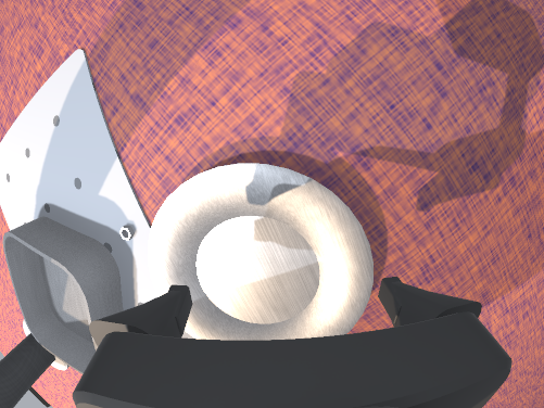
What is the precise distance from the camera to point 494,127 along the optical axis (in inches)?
5.09

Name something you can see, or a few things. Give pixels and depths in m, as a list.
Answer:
- nut (125,234): 0.177 m
- tray (57,292): 0.211 m
- plate (262,255): 0.165 m

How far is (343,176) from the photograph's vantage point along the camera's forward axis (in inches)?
5.98

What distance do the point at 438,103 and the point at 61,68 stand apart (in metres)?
0.275

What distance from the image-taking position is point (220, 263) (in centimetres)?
17.0

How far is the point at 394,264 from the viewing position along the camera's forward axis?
163 mm

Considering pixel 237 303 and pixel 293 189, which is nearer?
pixel 293 189

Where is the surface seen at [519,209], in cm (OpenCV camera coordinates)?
(18.4, 0.4, 14.0)

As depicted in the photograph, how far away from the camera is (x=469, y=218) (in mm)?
148

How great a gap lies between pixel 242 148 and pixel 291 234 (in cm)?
5.9

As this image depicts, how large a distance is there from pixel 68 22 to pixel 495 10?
12.83 inches

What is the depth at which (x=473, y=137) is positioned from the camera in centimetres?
13.4

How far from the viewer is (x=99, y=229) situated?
18.2 centimetres

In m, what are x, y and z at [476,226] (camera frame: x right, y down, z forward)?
(0.141, 0.015, 0.148)

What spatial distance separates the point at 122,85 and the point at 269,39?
103mm

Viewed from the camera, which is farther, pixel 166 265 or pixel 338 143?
pixel 166 265

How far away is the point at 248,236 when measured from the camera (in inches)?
6.40
